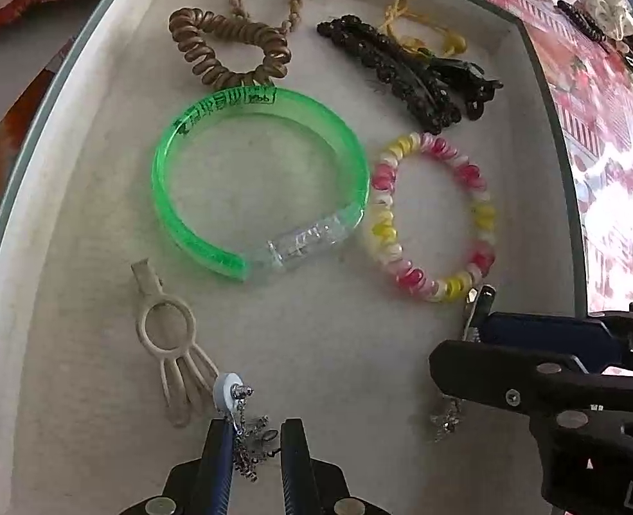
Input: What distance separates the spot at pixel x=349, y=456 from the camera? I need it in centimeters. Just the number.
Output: 12.5
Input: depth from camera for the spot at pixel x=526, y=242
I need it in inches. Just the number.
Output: 6.8
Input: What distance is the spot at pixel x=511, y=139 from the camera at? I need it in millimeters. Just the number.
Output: 191
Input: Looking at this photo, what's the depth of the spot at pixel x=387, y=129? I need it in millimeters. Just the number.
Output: 167
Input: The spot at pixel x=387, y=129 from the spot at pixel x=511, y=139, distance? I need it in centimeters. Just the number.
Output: 7.9
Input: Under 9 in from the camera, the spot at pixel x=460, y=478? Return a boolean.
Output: true
